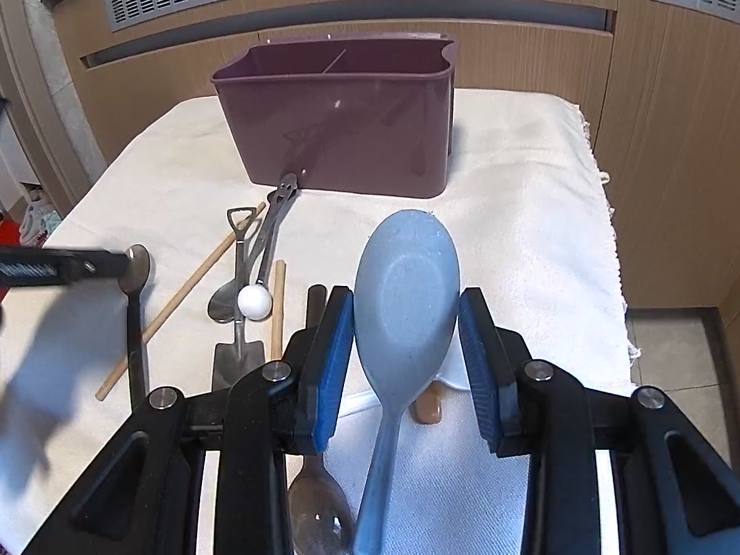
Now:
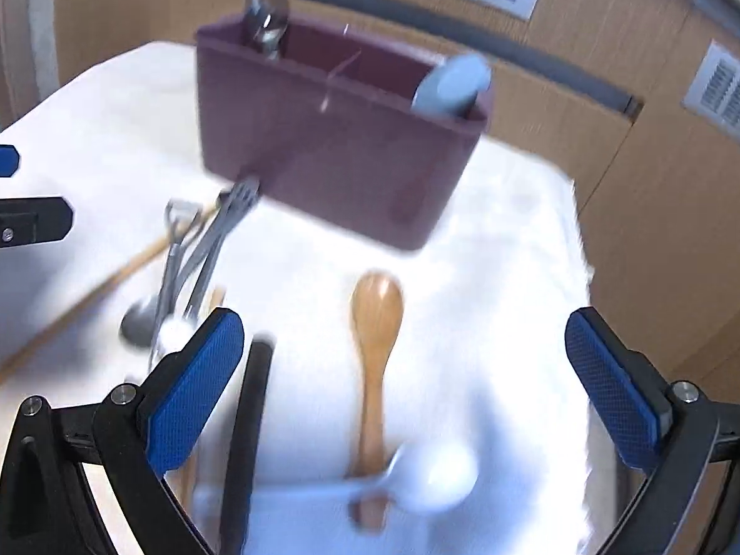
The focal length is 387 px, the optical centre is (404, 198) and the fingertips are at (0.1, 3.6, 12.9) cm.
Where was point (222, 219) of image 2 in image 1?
[274, 209]
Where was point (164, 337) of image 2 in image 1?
[241, 306]
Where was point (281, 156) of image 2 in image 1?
[310, 151]
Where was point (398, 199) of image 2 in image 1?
[415, 157]
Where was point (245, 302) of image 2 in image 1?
[304, 265]
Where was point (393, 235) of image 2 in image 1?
[418, 187]
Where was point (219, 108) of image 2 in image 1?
[250, 130]
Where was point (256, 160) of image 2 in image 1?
[292, 162]
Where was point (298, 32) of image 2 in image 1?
[291, 49]
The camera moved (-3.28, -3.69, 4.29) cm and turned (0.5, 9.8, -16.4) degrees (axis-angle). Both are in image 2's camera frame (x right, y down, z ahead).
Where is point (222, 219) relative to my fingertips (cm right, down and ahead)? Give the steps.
In image 1: (274, 209)
Lens distortion: noticeable, but triangulation still works here
Without the rotation = (274, 209) rotated by (-0.5, -9.8, 16.4) degrees = (198, 163)
Parallax in y = 163 − 219 = -56 px
Pixels from centre = 163 − 198 = -35 px
Depth = (focal length × move down − pixels from centre × move ahead) / parallax = (387 × (-3.69) − (-35) × 4.29) / (-56) = (-1428.03 − (-150.15)) / (-56) = -1277.88 / (-56) = 22.8 cm
Right of the camera ≈ -11.6 cm
Down from the camera ≈ 1.4 cm
Offset = (right, down, depth) − fingertips = (-11.6, 1.4, 22.8) − (0.1, 3.6, 12.9) = (-11.7, -2.2, 9.9) cm
Between the fingers? no
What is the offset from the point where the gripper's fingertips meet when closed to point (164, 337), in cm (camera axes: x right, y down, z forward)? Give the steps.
In image 1: (241, 306)
Lens distortion: too large to triangulate
Estimated depth ≈ 15.3 cm
Right of the camera ≈ -11.7 cm
Down from the camera ≈ 6.8 cm
Offset = (right, down, depth) − fingertips = (-11.7, 6.8, 15.3) − (0.1, 3.6, 12.9) = (-11.8, 3.2, 2.4) cm
Between the fingers? no
